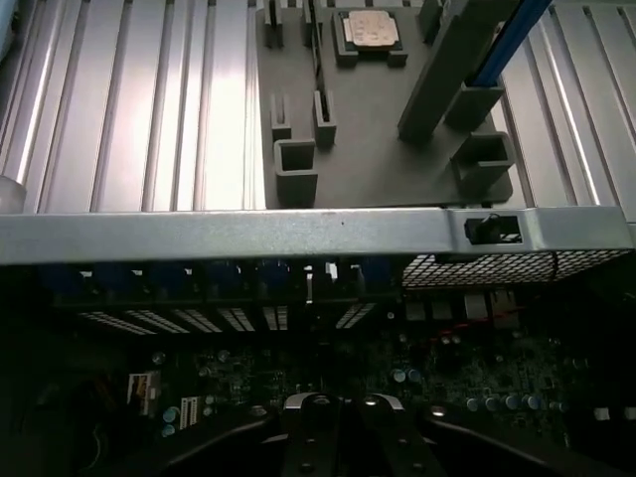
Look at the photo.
Where along the depth axis is the spot at pixel <55, 187>, counting from the camera?
1. 45.0 cm 2. 31.2 cm 3. 65.0 cm

2. 31.2 cm

Estimate, in the real 3D scene, the distance from the spot at pixel <549, 181> to the motherboard near <447, 368>.
1. 20.2 cm 2. 33.2 cm

1. 20.2 cm

is the motherboard near <447, 368> nearer to camera compared to the spot at pixel <549, 181>
1. No 2. Yes

2. Yes

Which lies at a shorter distance from the camera: the spot at pixel <342, 333> or the spot at pixel <625, 230>?
1. the spot at pixel <342, 333> 2. the spot at pixel <625, 230>

2. the spot at pixel <625, 230>

Work out how far the spot at pixel <146, 429> is from the camera's viewpoint.
1. 35.9 cm 2. 15.7 cm 3. 10.4 cm 4. 23.8 cm

4. 23.8 cm

